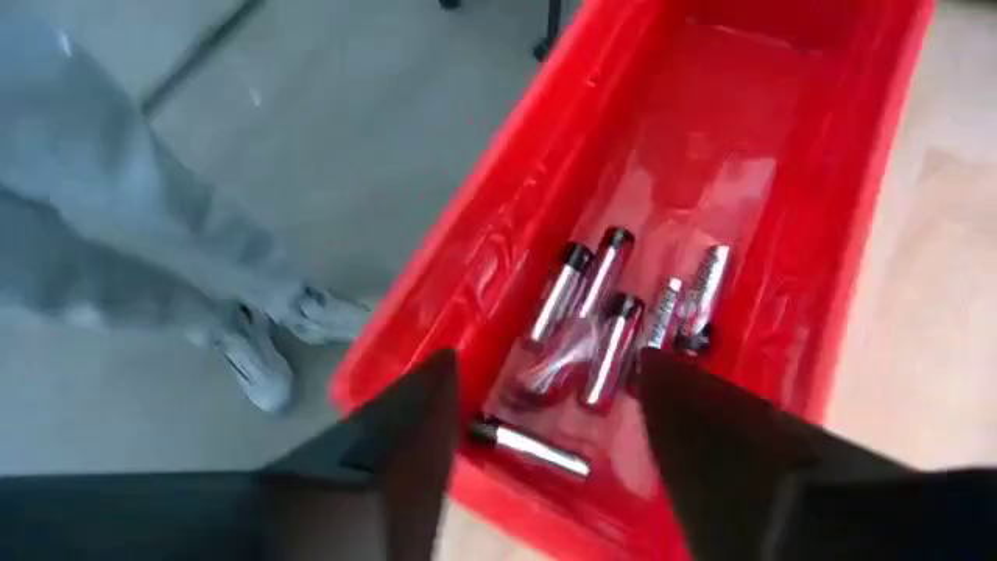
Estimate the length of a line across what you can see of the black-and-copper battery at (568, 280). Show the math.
True size ≈ 4.5 cm
Edges: (543, 340), (583, 246)
Apparent size = √((583 − 543)² + (340 − 246)²) = 102 px
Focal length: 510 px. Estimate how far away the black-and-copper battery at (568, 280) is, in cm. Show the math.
Distance from the camera = focal length × true size / apparent size = 510 × 4.5 / 102 = 22.5 cm
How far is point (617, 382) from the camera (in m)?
0.20
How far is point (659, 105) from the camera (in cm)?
25.9
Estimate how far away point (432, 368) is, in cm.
9.4
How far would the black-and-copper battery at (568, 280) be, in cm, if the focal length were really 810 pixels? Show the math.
Distance from the camera = focal length × true size / apparent size = 810 × 4.5 / 102 = 35.7 cm
